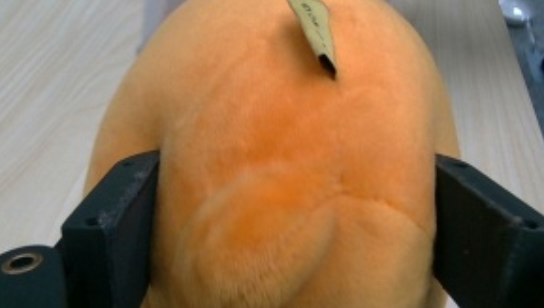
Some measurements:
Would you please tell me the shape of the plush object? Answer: It has a rounded, dome-like shape.
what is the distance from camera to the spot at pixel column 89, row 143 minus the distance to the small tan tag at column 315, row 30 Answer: By about 128 mm.
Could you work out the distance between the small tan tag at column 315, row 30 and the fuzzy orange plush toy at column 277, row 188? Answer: Estimated: 31 mm.
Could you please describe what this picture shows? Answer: A fuzzy orange plush object with a small tan tag sits between two black gripper fingers, above a light wood-grain surface.
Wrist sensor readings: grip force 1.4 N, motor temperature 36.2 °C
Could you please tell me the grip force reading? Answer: 1.4 N
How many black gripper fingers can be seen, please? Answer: Two gripper fingers.
